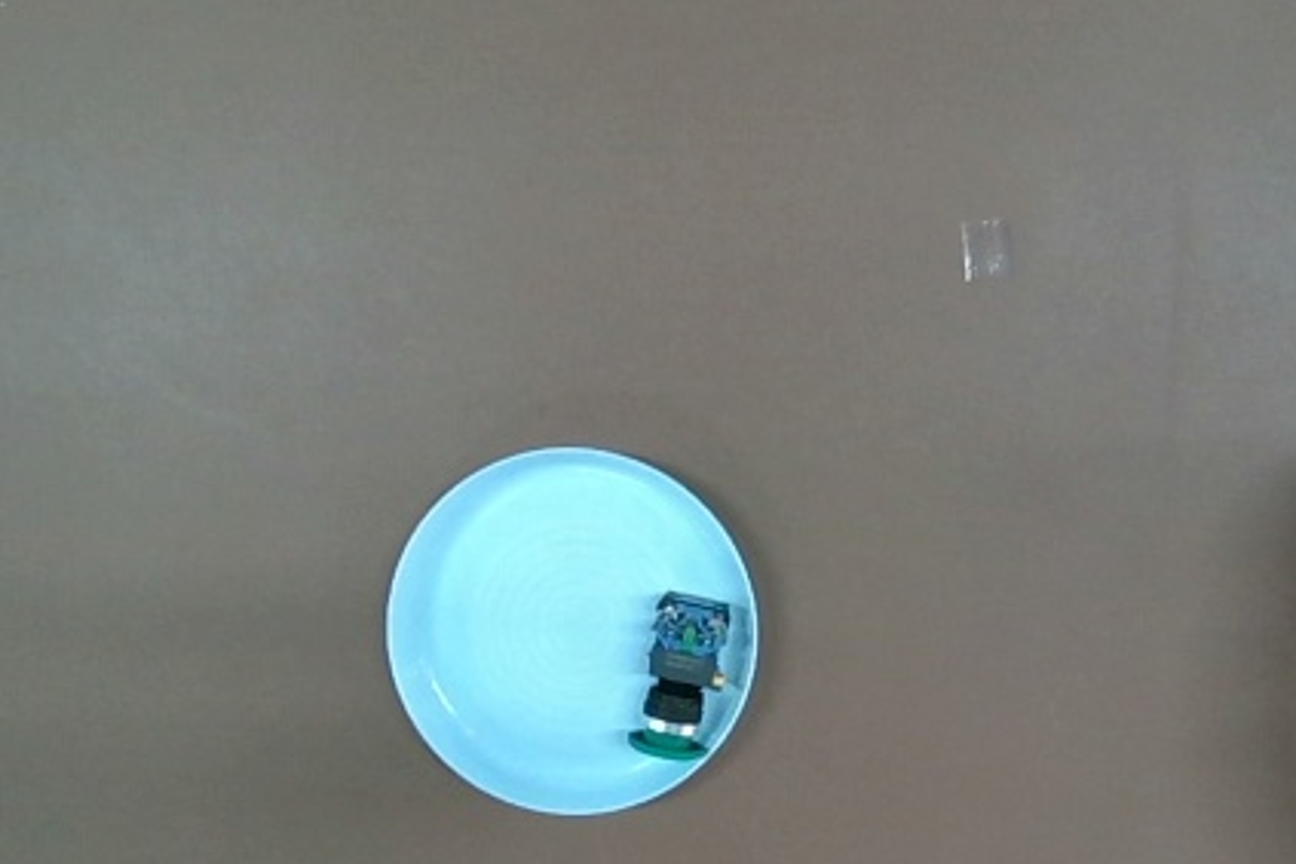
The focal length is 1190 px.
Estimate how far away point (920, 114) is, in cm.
57.6
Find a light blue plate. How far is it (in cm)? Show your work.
Pixel: (534, 574)
Edge pixels: (572, 448), (572, 813)
Span in pixels = 813 − 448 = 365 px
True span ≈ 18.2 cm
Depth = focal length × true span ÷ span in pixels = 1190 × 18.2 ÷ 365 = 59.3 cm
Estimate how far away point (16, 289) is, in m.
0.59
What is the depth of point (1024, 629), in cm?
59.6
